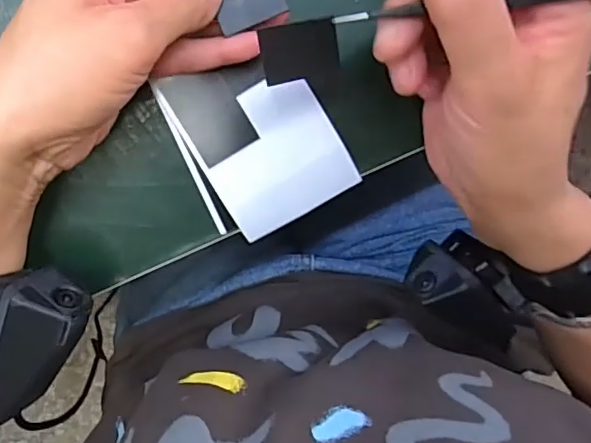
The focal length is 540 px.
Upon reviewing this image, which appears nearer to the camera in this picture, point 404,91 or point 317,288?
point 404,91

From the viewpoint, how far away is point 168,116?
25.7cm

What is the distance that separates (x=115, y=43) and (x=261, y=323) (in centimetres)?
26.1

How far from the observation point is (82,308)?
0.692 feet

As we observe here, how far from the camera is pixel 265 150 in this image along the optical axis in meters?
0.269

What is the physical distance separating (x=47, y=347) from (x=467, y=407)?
18.1 centimetres

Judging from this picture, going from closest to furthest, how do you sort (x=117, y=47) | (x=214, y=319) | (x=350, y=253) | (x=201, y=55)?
(x=117, y=47) → (x=201, y=55) → (x=214, y=319) → (x=350, y=253)

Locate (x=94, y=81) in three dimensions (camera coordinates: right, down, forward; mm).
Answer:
(-71, -49, 178)

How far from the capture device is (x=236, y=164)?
0.879ft

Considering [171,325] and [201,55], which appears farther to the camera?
[171,325]

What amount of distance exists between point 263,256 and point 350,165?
0.202m

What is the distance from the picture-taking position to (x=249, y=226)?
0.281 meters

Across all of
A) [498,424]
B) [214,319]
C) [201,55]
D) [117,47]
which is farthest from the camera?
[214,319]

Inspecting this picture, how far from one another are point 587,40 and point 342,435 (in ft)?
0.621

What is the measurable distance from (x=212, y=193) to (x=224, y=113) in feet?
0.133

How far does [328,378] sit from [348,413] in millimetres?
25

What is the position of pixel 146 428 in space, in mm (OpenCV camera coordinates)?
(-76, 102, 279)

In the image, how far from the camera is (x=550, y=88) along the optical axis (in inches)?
8.28

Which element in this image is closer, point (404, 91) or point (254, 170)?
point (404, 91)

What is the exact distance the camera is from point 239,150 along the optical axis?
26.7 centimetres

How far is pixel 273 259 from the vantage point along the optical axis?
0.459m

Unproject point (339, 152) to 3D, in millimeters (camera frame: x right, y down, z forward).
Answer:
(21, -35, 276)

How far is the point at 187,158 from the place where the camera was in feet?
0.864
